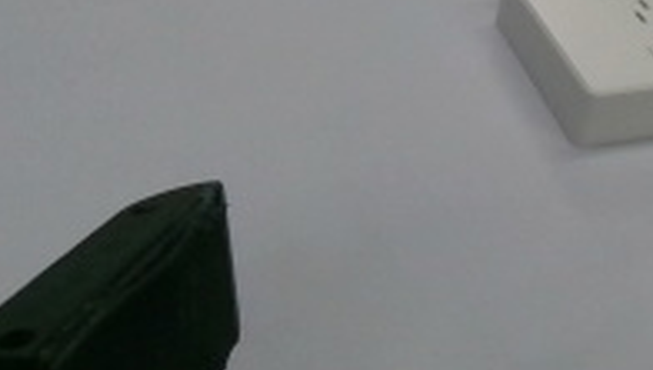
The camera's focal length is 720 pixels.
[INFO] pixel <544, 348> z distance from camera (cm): 19.1
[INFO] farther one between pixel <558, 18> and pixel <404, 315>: pixel <558, 18>
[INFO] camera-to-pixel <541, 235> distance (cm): 21.9
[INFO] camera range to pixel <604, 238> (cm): 21.8
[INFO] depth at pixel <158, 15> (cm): 30.7
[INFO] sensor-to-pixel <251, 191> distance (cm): 23.5
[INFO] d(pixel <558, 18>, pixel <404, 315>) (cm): 13.6
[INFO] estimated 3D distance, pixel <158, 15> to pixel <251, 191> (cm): 11.0
